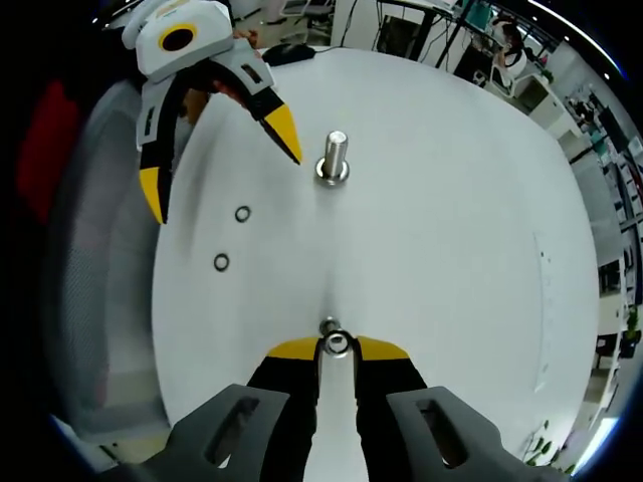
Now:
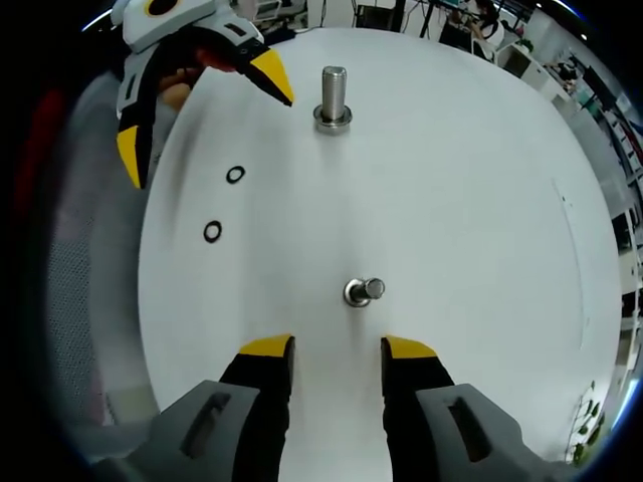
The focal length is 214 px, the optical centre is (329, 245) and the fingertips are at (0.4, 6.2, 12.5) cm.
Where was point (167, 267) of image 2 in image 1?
[179, 285]
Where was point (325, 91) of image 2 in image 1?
[328, 153]
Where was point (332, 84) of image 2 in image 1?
[334, 150]
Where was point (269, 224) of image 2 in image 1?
[269, 265]
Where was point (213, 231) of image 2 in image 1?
[222, 261]
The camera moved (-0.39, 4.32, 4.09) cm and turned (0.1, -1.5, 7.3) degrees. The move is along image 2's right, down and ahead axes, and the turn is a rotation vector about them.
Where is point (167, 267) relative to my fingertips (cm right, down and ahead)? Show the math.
Same point in image 1: (179, 285)
Lens distortion: too large to triangulate
Estimated depth ≈ 14.9 cm
Right of the camera ≈ -14.4 cm
Down from the camera ≈ 1.9 cm
Offset = (right, down, depth) - fingertips = (-14.4, 1.9, 14.9) - (0.4, 6.2, 12.5) = (-14.8, -4.3, 2.4) cm
Would closing now pinch that exact spot? no
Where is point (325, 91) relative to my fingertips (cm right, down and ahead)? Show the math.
Same point in image 1: (328, 153)
Lens distortion: too large to triangulate
Estimated depth ≈ 14.3 cm
Right of the camera ≈ -0.4 cm
Down from the camera ≈ -12.7 cm
Offset = (right, down, depth) - fingertips = (-0.4, -12.7, 14.3) - (0.4, 6.2, 12.5) = (-0.8, -18.9, 1.8) cm
Would closing now pinch that exact spot? no
